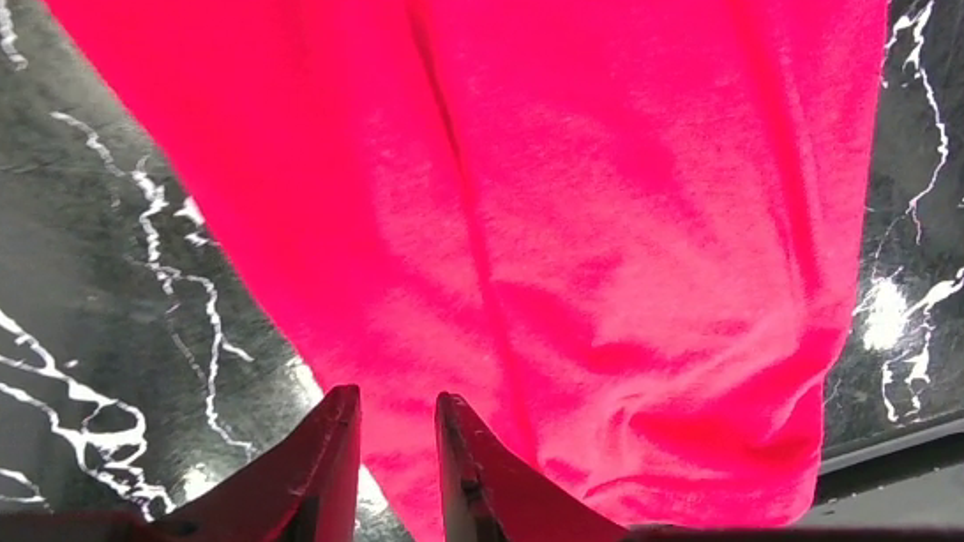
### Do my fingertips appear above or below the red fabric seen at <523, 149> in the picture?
The fingertips appear below the red fabric seen at <523, 149> in the picture.

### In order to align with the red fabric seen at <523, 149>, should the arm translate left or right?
The red fabric seen at <523, 149>? right.

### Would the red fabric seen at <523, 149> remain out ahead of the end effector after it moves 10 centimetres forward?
no

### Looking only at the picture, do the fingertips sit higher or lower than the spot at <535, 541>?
In the picture, the fingertips appear higher than the spot at <535, 541>.

